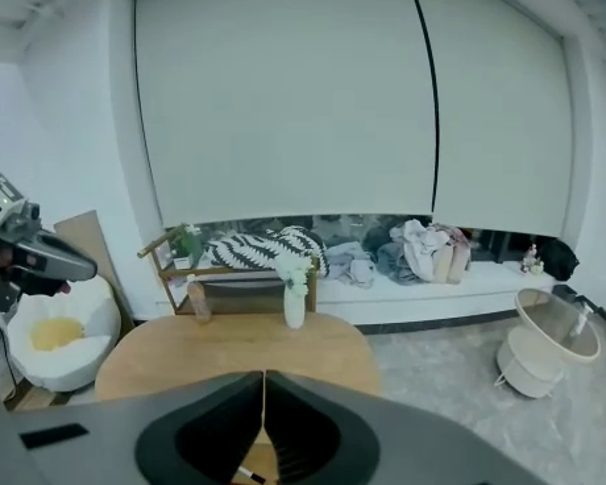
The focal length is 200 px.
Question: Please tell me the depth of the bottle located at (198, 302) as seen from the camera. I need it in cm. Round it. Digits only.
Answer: 66

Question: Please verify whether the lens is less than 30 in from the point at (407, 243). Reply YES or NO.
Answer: NO.

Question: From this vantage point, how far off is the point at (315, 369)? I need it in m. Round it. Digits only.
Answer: 0.52

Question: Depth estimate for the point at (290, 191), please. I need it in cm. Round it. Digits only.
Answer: 111

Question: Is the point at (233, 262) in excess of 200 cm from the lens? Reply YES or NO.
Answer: NO.

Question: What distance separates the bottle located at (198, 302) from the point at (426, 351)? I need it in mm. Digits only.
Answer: 1318

